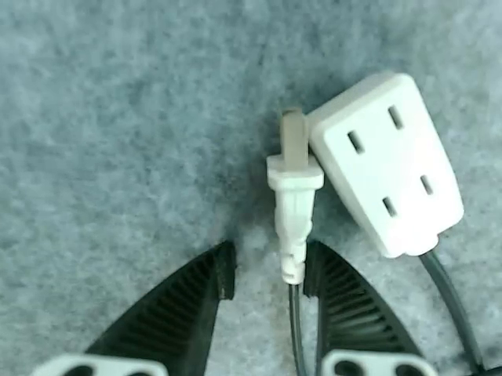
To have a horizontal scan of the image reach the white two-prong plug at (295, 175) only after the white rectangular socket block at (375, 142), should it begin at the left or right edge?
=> Right.
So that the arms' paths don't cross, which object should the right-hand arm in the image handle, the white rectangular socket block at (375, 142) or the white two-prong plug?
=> The white rectangular socket block.
